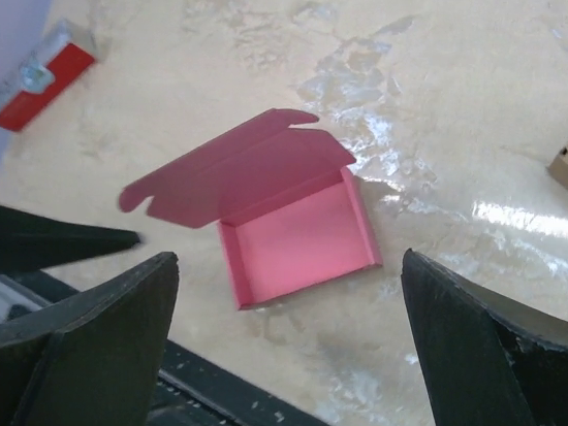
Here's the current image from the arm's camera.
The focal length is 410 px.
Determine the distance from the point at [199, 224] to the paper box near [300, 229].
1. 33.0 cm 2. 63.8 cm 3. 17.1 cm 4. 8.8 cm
4.

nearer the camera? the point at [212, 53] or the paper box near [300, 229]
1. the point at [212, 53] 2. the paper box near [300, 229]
2.

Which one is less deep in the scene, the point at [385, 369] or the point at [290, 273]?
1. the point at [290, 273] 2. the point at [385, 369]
2.

